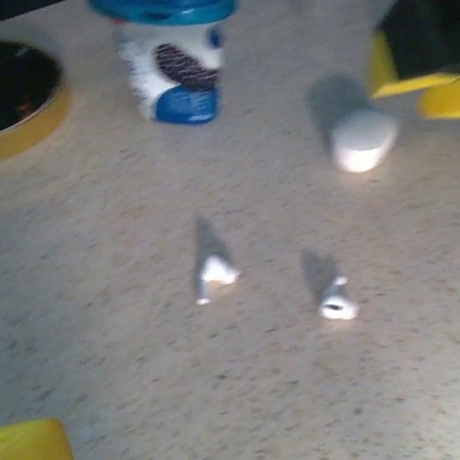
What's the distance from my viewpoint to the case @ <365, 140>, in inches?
13.8 inches
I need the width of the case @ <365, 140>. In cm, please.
4.5 centimetres
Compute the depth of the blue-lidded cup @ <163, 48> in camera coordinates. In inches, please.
12.8 inches
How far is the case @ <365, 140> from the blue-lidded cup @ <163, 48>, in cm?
15.5 centimetres
